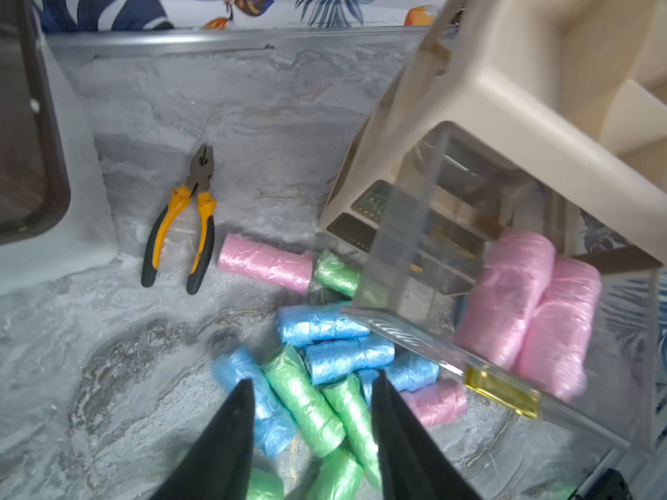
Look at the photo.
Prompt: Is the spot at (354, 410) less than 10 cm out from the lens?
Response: no

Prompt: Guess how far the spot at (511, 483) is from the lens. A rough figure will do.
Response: roughly 39 cm

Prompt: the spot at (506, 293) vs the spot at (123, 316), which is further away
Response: the spot at (123, 316)

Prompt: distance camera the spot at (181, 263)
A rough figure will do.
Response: roughly 30 cm

